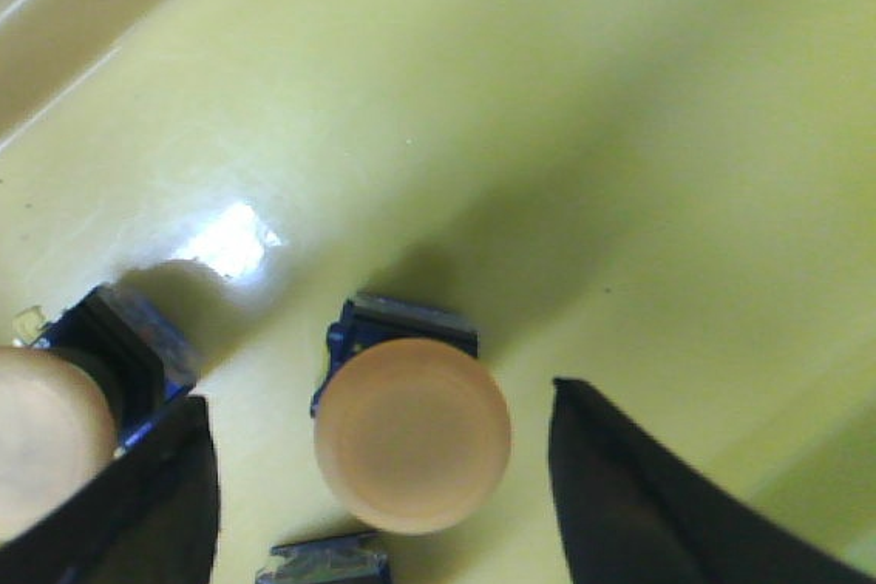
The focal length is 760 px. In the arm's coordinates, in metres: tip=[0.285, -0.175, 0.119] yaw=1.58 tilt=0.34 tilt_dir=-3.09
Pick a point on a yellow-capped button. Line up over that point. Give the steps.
Yellow-capped button: at (413, 431)
Where the gripper would land: (396, 401)
Error right in the image ≈ 0.003 m
Error up in the image ≈ -0.006 m
Image right, in the arm's axes = (cos(yaw), sin(yaw)) = (cos(1.58), sin(1.58)) = (-0.009, 1.000)
Image up, in the arm's axes = (-sin(yaw), cos(yaw)) = (-1.000, -0.009)
Move = error right × image right + error up × image up = 0.003 × (-0.009, 1.000) + (-0.006) × (-1.000, -0.009) = (0.006, 0.003) m
Goal = tip + move = (0.285, -0.175) + (0.006, 0.003) = (0.291, -0.172) m
Length of the move = √(0.006² + 0.003²) = 0.007 m
Lined up before the move (within 0.02 m)? 0.007 < 0.02, so yes
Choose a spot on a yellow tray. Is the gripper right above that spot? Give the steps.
Yellow tray: at (552, 90)
Where the gripper would land: (396, 401)
Error right in the image ≈ 0.046 m
Error up in the image ≈ 0.072 m
Image right, in the arm's axes = (cos(yaw), sin(yaw)) = (cos(1.58), sin(1.58)) = (-0.009, 1.000)
Image up, in the arm's axes = (-sin(yaw), cos(yaw)) = (-1.000, -0.009)
Move = error right × image right + error up × image up = 0.046 × (-0.009, 1.000) + 0.072 × (-1.000, -0.009) = (-0.072, 0.045) m
Goal = tip + move = (0.285, -0.175) + (-0.072, 0.045) = (0.213, -0.130) m
Length of the move = √((-0.072)² + 0.045²) = 0.085 m
Lined up (within 0.02 m)? 0.085 ≥ 0.02, so no
